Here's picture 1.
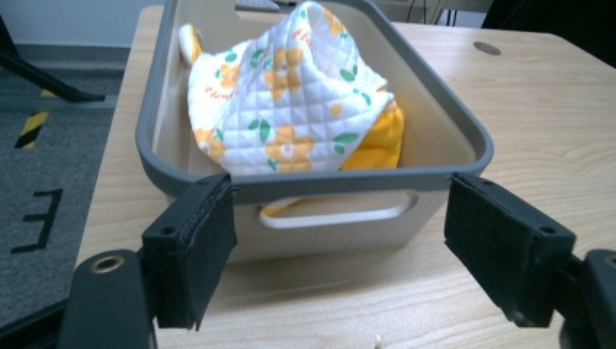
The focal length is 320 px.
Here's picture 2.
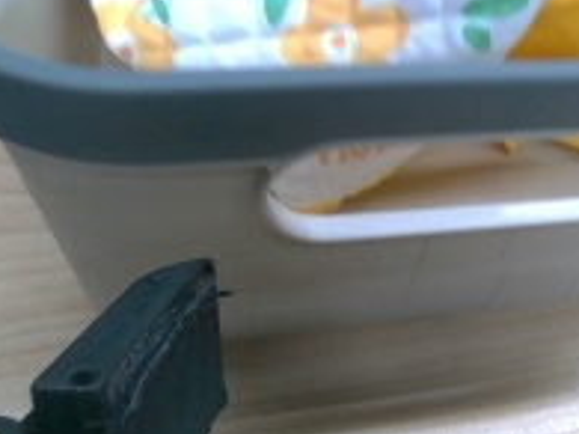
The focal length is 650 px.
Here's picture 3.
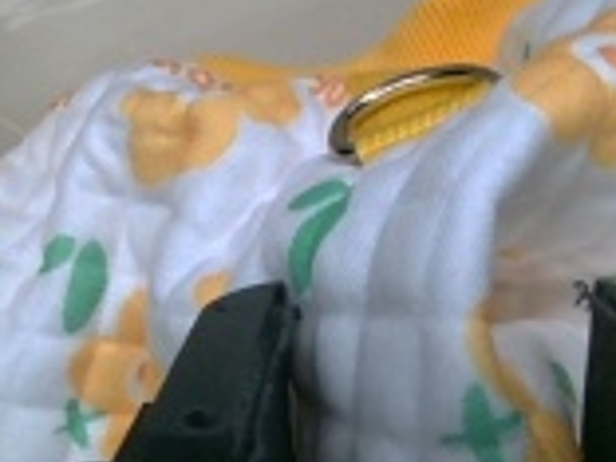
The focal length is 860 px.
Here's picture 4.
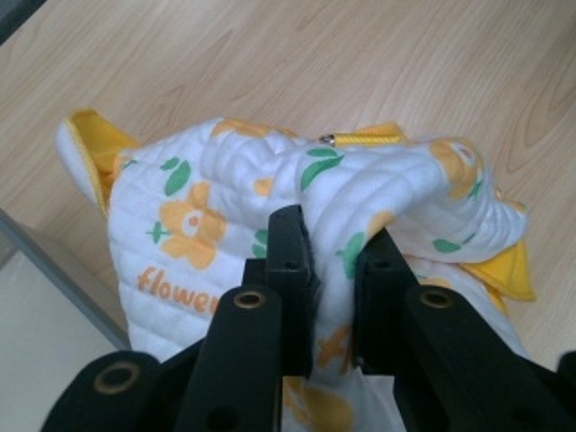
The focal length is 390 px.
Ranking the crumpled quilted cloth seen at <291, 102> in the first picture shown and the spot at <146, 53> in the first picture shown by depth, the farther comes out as the spot at <146, 53> in the first picture shown.
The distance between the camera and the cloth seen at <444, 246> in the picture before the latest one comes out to 7.9 cm.
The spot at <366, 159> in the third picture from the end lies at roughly 16.3 cm from the camera.
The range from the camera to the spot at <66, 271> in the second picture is 18.4 cm.
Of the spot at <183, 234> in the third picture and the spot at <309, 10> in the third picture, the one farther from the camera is the spot at <309, 10> in the third picture.
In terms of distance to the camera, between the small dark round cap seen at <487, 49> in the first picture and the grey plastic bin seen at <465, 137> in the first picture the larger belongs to the small dark round cap.
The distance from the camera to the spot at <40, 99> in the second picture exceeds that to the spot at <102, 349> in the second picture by 2.3 cm.
